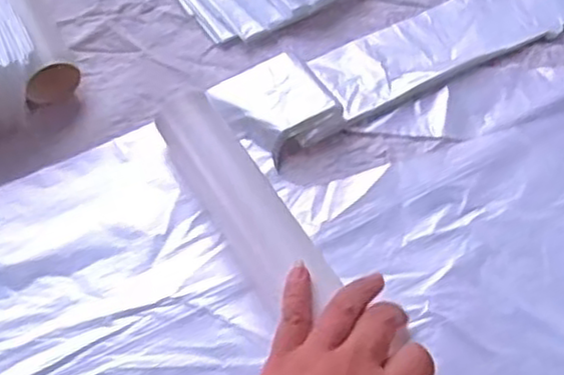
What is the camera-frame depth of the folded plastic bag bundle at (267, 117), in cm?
47.1
